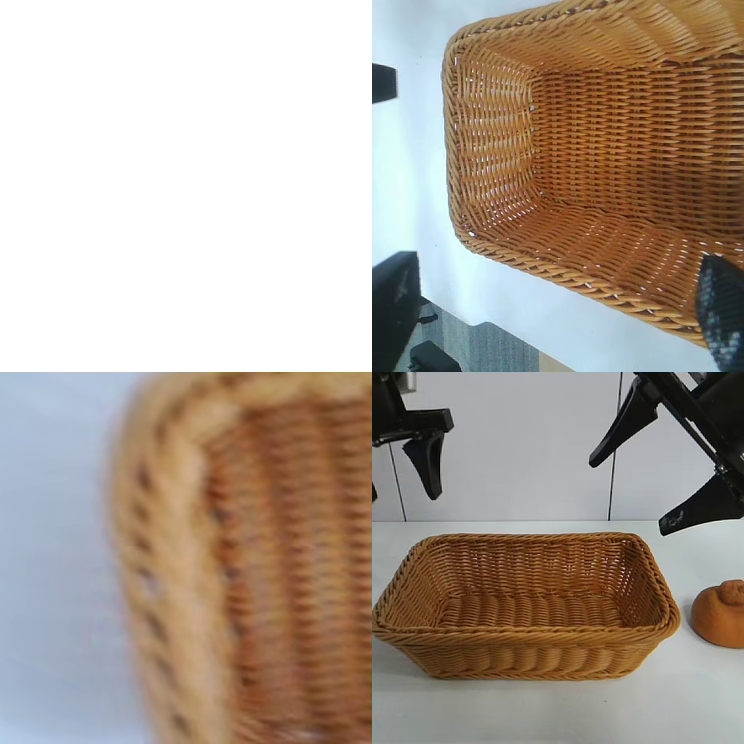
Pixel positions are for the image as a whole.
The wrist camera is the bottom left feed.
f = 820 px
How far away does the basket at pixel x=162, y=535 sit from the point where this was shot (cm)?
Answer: 19.8 cm
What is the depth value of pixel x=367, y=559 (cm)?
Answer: 27.9 cm
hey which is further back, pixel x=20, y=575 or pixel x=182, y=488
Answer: Pixel x=20, y=575
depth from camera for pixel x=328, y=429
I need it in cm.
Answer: 26.3 cm
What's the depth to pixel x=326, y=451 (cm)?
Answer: 26.5 cm
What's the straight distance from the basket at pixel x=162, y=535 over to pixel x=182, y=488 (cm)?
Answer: 1.3 cm
